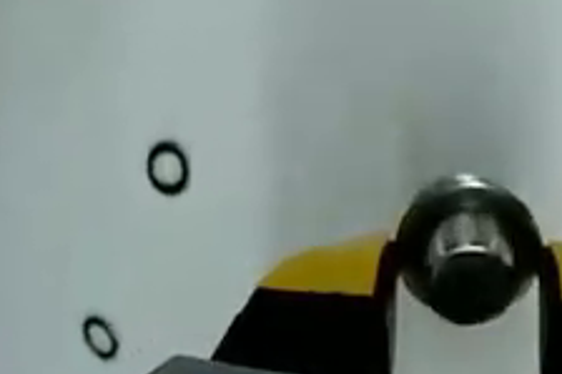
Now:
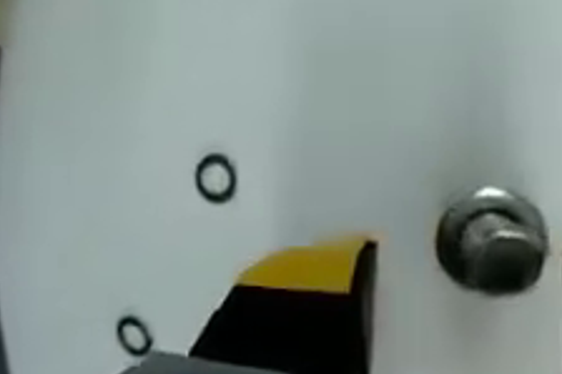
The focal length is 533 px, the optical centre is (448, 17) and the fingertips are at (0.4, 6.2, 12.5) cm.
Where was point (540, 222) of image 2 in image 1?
[523, 212]
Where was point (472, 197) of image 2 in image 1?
[446, 190]
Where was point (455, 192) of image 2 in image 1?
[428, 182]
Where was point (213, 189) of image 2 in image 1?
[165, 180]
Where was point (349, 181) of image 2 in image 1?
[313, 171]
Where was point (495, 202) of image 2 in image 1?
[472, 196]
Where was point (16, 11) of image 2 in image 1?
out of view
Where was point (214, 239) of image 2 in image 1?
[170, 234]
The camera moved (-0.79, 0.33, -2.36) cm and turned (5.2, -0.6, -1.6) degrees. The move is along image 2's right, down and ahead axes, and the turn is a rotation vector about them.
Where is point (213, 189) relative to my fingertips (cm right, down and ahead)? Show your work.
Same point in image 1: (165, 180)
Lens distortion: too large to triangulate
Depth ≈ 18.2 cm
Right of the camera ≈ -9.0 cm
Down from the camera ≈ 6.5 cm
From the fingertips = (right, down, depth) - fingertips = (-9.0, 6.5, 18.2) - (0.4, 6.2, 12.5) = (-9.4, 0.3, 5.7) cm
Between the fingers? no
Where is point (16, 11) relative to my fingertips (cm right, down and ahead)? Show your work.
Same point in image 1: out of view, so can't triangulate
Depth ≈ 20.6 cm
Right of the camera ≈ -22.1 cm
Down from the camera ≈ -0.3 cm
From the fingertips = (right, down, depth) - fingertips = (-22.1, -0.3, 20.6) - (0.4, 6.2, 12.5) = (-22.5, -6.5, 8.1) cm
Between the fingers? no
